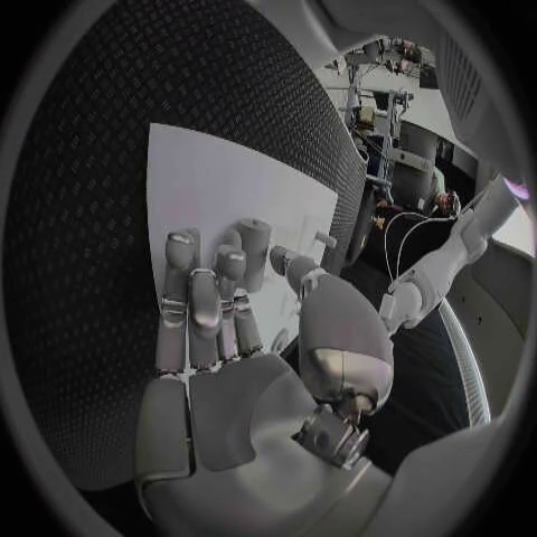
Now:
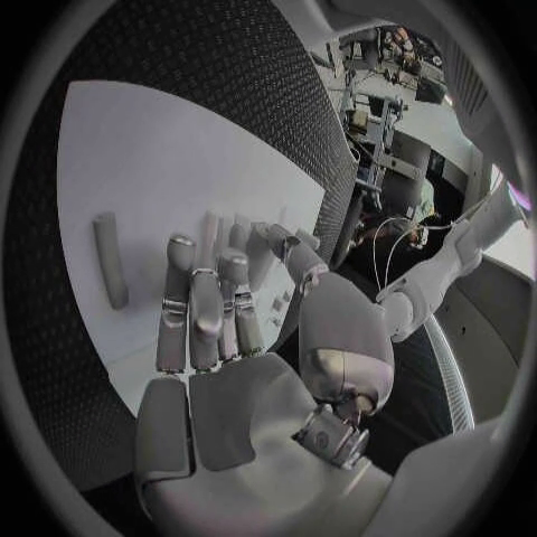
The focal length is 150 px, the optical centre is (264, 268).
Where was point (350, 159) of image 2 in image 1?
[359, 160]
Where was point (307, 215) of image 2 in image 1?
[322, 219]
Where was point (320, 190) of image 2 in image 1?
[332, 194]
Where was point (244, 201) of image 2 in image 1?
[273, 213]
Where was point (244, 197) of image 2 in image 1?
[273, 209]
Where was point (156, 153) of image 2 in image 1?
[211, 182]
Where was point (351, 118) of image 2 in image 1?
[358, 115]
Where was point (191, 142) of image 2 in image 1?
[235, 172]
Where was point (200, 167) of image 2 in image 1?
[242, 190]
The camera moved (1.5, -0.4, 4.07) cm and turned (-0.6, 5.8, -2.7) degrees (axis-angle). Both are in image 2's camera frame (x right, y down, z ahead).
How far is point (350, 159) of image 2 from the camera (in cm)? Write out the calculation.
Same point in image 1: (359, 160)
Lens distortion: too large to triangulate
Depth by eye ≈ 38.7 cm
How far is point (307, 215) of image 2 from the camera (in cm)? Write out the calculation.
Same point in image 1: (322, 219)
Lens distortion: too large to triangulate
Depth by eye ≈ 27.4 cm
